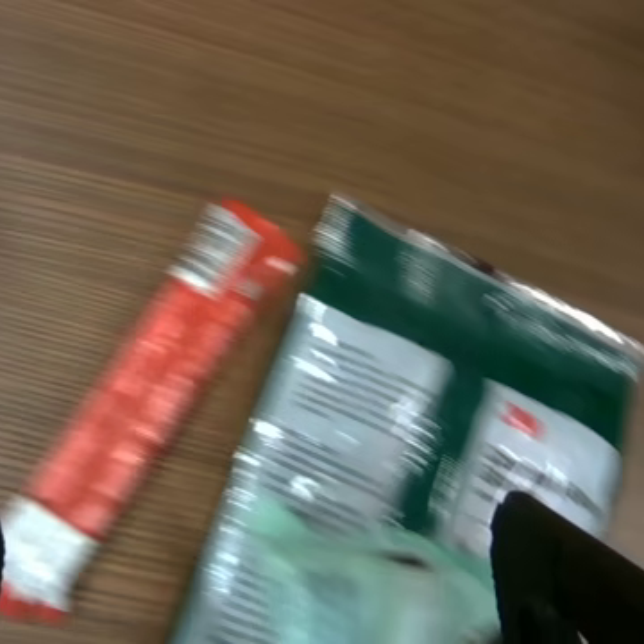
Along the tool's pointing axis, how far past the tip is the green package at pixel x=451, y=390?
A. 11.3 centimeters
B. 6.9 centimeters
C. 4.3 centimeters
A
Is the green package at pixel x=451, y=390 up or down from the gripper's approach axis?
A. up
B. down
B
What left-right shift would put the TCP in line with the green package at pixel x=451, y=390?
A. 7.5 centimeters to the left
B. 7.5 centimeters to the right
B
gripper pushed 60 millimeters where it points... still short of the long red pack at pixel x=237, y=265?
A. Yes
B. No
A
